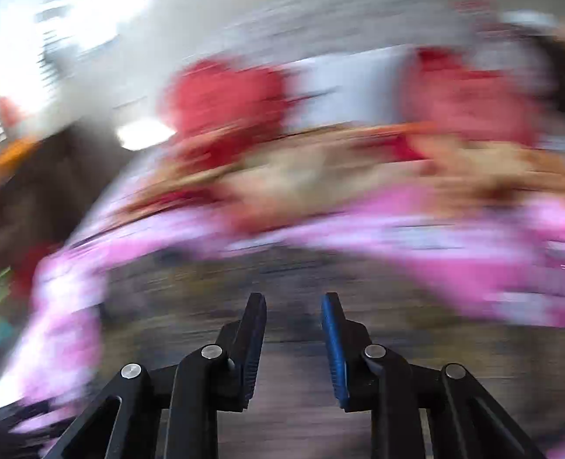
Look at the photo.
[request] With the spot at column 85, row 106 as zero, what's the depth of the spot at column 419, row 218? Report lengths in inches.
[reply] -35 inches
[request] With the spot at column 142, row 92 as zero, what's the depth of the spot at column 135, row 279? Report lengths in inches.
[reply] -32 inches
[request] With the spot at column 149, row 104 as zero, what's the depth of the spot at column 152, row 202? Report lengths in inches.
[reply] -31 inches
